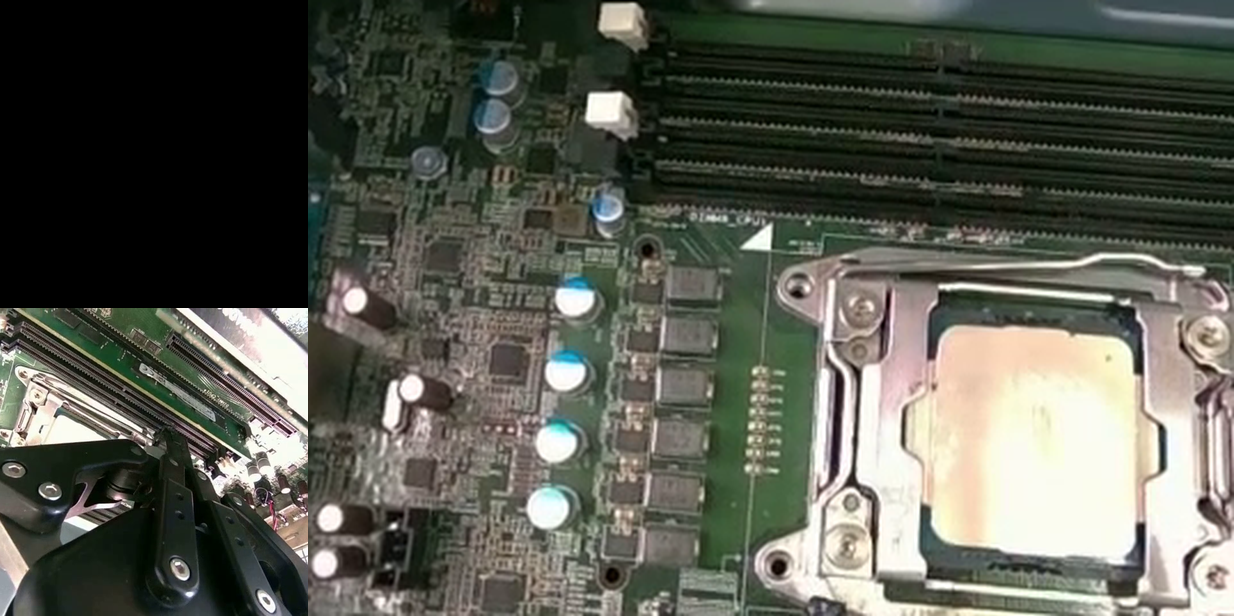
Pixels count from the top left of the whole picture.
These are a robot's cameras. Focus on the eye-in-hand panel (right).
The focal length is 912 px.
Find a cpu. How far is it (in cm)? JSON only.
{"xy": [1038, 436], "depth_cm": 17.5}
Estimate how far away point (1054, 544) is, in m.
0.170
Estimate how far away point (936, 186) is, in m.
0.195
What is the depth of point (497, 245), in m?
0.194
